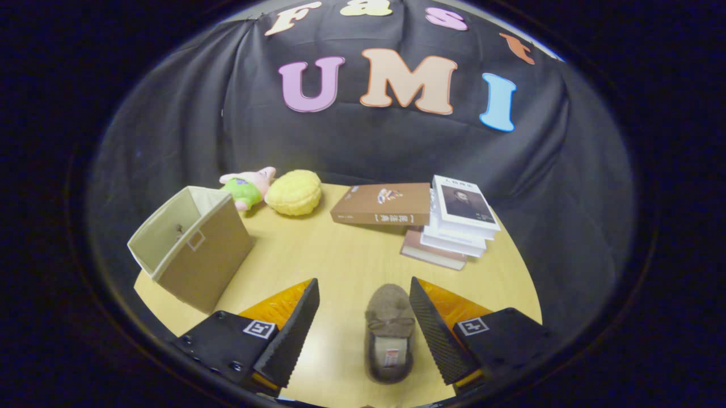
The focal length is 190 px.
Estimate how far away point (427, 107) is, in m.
0.571
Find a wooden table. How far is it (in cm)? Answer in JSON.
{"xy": [345, 260], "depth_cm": 41.1}
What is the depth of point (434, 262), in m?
0.408
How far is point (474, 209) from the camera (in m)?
0.429
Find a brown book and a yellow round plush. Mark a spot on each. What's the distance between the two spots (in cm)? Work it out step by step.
Brown book: at (382, 205), depth ≈ 47.7 cm
Yellow round plush: at (294, 192), depth ≈ 48.1 cm
Gap across the image ≈ 24.2 cm
Depth gap = 48.1 - 47.7 = 0.4 cm
Total distance = √(gap across the image² + depth gap²) = √(24.2² + 0.4²) = 24.2 cm
